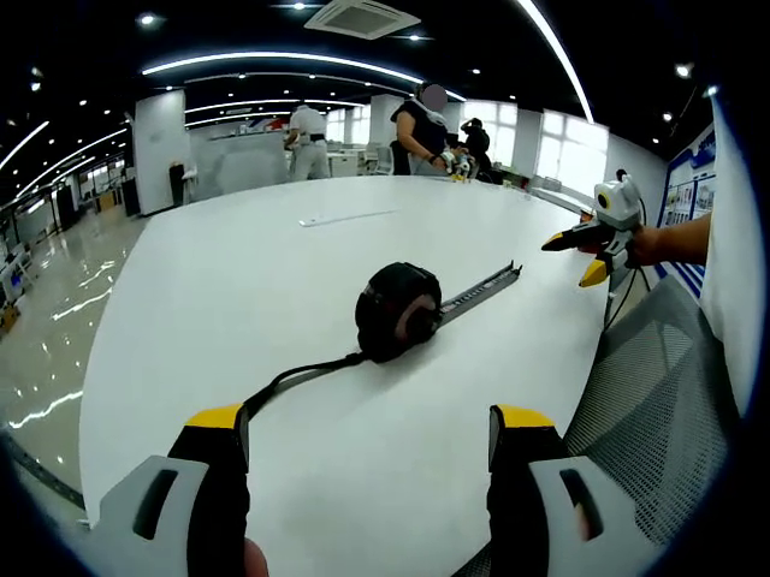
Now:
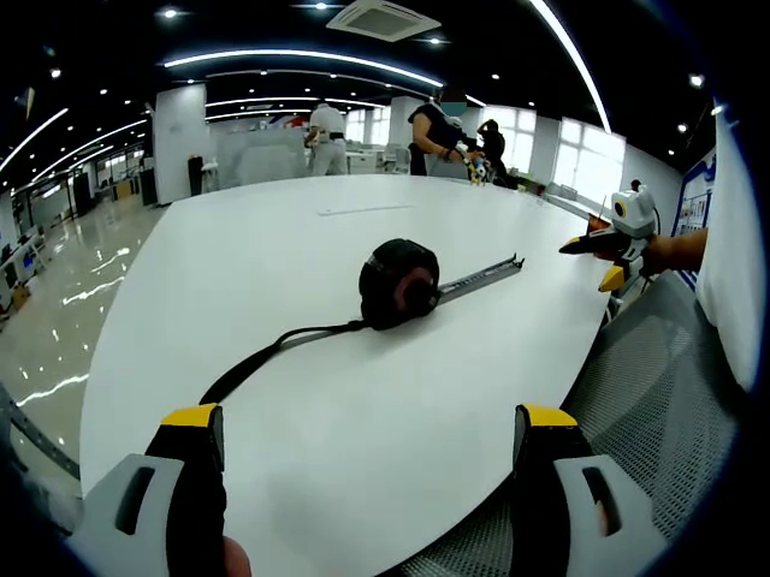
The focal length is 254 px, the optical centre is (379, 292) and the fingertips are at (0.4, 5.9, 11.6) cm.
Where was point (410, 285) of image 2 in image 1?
[412, 314]
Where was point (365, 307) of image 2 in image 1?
[362, 338]
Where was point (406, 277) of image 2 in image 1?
[408, 307]
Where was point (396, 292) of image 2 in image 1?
[398, 325]
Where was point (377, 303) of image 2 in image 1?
[376, 337]
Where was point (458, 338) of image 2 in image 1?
[464, 363]
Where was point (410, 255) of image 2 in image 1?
[412, 283]
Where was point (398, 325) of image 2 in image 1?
[400, 355]
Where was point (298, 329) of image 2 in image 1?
[293, 369]
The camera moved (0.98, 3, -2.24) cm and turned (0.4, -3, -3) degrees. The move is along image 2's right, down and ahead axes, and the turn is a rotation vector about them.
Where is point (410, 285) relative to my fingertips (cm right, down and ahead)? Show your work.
Same point in image 1: (412, 314)
Lens distortion: small
With the camera's turn undone = (412, 314) rotated by (-0.4, 3, 3) degrees = (424, 318)
Disparity in y = 318 − 285 = 33 px
Pixels from centre = 318 − 292 = 26 px
Depth = (focal length × move down − pixels from centre × move ahead) ÷ disparity = (254 × 3 − 26 × (-2.24)) ÷ 33 = (762 − (-58.24)) ÷ 33 = 820.24 ÷ 33 = 24.9 cm
Right of the camera = (x − centre x) × depth ÷ focal length = (410 − 379) × 24.9 ÷ 254 = 3.0 cm
Down from the camera = (y − centre y) × depth ÷ focal length = (285 − 292) × 24.9 ÷ 254 = -0.7 cm
Offset = (right, down, depth) − fingertips = (3.0, -0.7, 24.9) − (0.4, 5.9, 11.6) = (2.6, -6.6, 13.3) cm
Between the fingers? no
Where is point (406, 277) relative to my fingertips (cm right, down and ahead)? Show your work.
Same point in image 1: (408, 307)
Lens distortion: small
With the camera's turn undone = (408, 307) rotated by (-0.4, 3, 3) degrees = (421, 311)
Disparity in y = 311 − 277 = 34 px
Pixels from centre = 311 − 292 = 19 px
Depth = (focal length × move down − pixels from centre × move ahead) ÷ disparity = (254 × 3 − 19 × (-2.24)) ÷ 34 = (762 − (-42.56)) ÷ 34 = 804.56 ÷ 34 = 23.7 cm
Right of the camera = (x − centre x) × depth ÷ focal length = (406 − 379) × 23.7 ÷ 254 = 2.5 cm
Down from the camera = (y − centre y) × depth ÷ focal length = (277 − 292) × 23.7 ÷ 254 = -1.4 cm
Offset = (right, down, depth) − fingertips = (2.5, -1.4, 23.7) − (0.4, 5.9, 11.6) = (2.1, -7.3, 12.1) cm
Between the fingers? no
